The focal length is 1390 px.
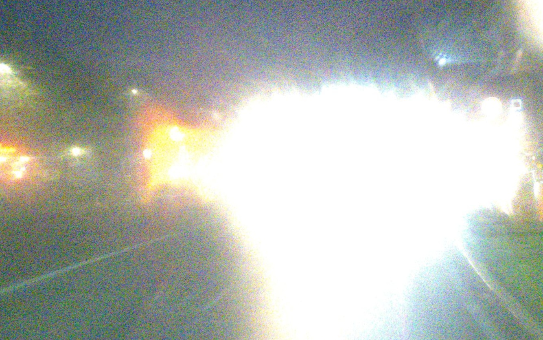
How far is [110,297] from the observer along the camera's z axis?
13.8 m

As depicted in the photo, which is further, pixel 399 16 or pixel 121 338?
pixel 399 16

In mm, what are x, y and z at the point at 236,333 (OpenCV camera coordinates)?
(-283, 1305, 11244)

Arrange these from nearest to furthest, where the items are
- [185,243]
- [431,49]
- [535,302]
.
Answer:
[535,302] → [185,243] → [431,49]

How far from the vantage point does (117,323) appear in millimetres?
11513

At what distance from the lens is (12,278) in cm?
1527

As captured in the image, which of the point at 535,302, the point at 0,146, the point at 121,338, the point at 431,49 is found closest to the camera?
the point at 121,338

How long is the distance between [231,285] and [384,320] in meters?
3.12

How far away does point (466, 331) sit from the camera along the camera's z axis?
11.6 m

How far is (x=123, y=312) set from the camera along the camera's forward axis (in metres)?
12.7

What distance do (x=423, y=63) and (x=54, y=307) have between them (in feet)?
100

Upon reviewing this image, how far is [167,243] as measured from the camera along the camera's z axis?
21.4 meters

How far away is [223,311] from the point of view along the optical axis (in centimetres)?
1254

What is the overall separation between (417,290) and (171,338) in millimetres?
4589

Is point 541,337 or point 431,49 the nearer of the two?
point 541,337

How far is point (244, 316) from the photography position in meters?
12.4

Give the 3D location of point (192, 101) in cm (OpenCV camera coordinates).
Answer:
(-258, -223, 4582)

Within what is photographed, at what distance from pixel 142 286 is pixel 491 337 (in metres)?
4.46

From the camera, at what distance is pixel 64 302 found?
41.8 feet

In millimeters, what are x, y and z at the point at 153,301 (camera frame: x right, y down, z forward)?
(-1120, 1241, 13279)

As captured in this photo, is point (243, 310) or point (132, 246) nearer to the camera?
point (243, 310)

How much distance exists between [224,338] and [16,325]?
5.54 feet

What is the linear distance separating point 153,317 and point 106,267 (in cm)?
505
